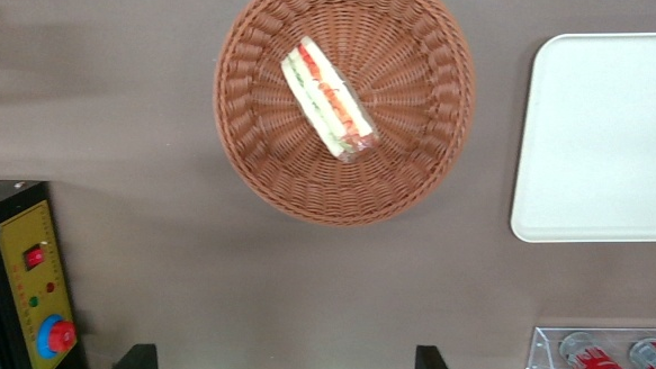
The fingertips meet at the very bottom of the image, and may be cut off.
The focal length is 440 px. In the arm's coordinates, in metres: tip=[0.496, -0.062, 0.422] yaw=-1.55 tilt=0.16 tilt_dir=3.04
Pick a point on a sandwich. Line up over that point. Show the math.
Sandwich: pixel (329, 99)
Where the gripper would land: (317, 147)
Gap right in the image ≈ 0.014 m
Gap up in the image ≈ 0.066 m
Image right, in the arm's axes = (cos(yaw), sin(yaw)) = (cos(-1.55), sin(-1.55)) = (0.021, -1.000)
Image up, in the arm's axes = (-sin(yaw), cos(yaw)) = (1.000, 0.021)
Move = gap right × image right + gap up × image up = 0.014 × (0.021, -1.000) + 0.066 × (1.000, 0.021) = (0.066, -0.013) m
New position = tip + move = (0.496, -0.062) + (0.066, -0.013) = (0.562, -0.075) m
Distance to move = √(0.066² + (-0.013)²) = 0.067 m
Lined up to begin with (within 0.02 m)? 0.067 ≥ 0.02, so no
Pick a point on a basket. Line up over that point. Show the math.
Basket: pixel (410, 161)
Where the gripper would land: (317, 147)
Gap right in the image ≈ 0.116 m
Gap up in the image ≈ -0.016 m
Image right, in the arm's axes = (cos(yaw), sin(yaw)) = (cos(-1.55), sin(-1.55)) = (0.021, -1.000)
Image up, in the arm's axes = (-sin(yaw), cos(yaw)) = (1.000, 0.021)
Move = gap right × image right + gap up × image up = 0.116 × (0.021, -1.000) + (-0.016) × (1.000, 0.021) = (-0.014, -0.116) m
New position = tip + move = (0.496, -0.062) + (-0.014, -0.116) = (0.482, -0.178) m
Distance to move = √((-0.014)² + (-0.116)²) = 0.117 m
Lined up to begin with (within 0.02 m)? 0.117 ≥ 0.02, so no
